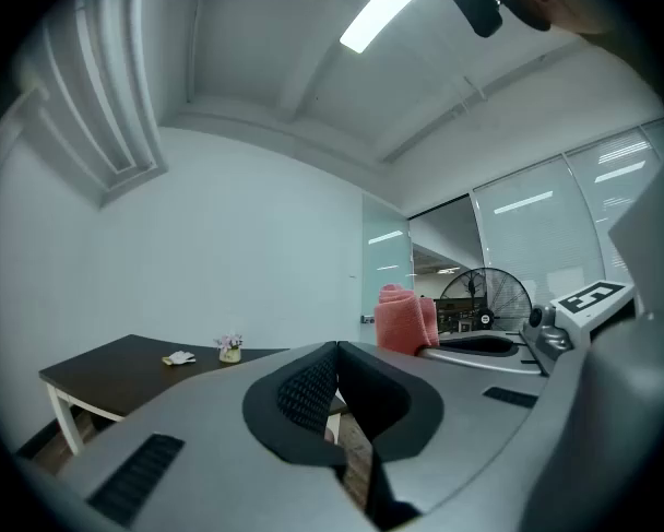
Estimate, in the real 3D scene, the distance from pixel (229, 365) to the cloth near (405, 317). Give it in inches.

about 42.3 in

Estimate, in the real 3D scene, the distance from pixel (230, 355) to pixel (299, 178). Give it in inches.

about 67.5 in

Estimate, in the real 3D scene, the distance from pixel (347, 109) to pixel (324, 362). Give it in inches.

about 121.3 in

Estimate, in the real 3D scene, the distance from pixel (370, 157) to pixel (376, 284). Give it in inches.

about 90.1 in

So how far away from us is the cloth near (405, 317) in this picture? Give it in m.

about 0.127 m

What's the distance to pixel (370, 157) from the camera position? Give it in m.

about 2.607 m

